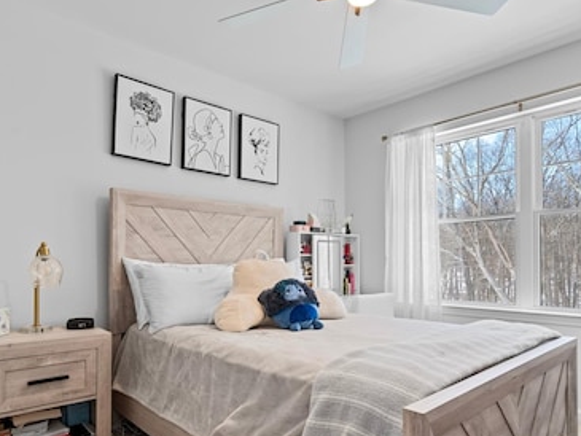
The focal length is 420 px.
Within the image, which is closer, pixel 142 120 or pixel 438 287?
pixel 142 120

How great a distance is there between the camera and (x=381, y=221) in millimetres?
4208

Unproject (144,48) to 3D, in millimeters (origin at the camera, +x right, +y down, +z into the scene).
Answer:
(-1053, -1182, 3038)

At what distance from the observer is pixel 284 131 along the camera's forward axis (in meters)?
4.02

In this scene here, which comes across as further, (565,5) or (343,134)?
(343,134)

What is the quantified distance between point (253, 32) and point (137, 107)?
36.6 inches

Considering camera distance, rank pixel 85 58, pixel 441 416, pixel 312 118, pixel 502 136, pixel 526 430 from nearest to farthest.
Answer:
1. pixel 441 416
2. pixel 526 430
3. pixel 85 58
4. pixel 502 136
5. pixel 312 118

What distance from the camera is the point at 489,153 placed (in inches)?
146

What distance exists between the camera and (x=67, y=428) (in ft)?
6.72

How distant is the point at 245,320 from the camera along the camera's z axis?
221cm

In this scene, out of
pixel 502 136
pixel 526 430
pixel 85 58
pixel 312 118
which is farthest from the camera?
pixel 312 118

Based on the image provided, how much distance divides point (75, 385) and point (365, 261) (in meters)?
2.95

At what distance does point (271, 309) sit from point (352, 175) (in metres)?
2.50

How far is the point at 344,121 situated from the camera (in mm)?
4659

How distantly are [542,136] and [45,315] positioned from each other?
371cm

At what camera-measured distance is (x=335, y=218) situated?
4189 millimetres

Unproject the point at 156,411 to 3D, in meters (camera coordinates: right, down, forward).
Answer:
(-0.69, 1.00, 2.02)

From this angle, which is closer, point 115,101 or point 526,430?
point 526,430

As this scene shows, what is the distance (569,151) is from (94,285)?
11.4 feet

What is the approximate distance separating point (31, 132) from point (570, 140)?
3.66 meters

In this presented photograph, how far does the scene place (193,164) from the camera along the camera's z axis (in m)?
3.22

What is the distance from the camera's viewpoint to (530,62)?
3.42m

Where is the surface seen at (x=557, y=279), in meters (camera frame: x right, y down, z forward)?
(1.93, 0.47, 3.24)
